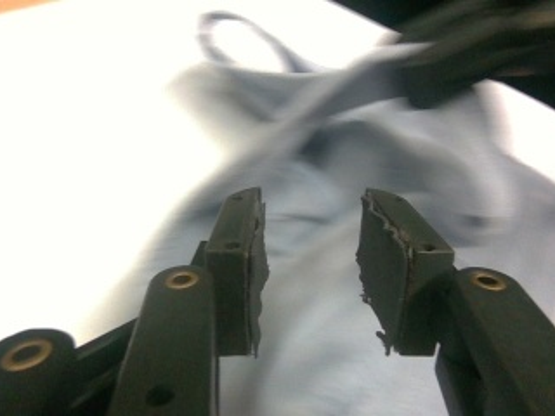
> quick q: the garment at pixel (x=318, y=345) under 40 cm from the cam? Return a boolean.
True
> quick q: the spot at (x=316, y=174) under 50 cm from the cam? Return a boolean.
True
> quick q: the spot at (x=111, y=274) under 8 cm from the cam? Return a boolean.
False
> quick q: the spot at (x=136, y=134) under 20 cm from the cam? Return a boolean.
False
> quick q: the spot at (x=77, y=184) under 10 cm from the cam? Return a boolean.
False
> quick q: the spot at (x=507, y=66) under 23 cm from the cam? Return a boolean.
True
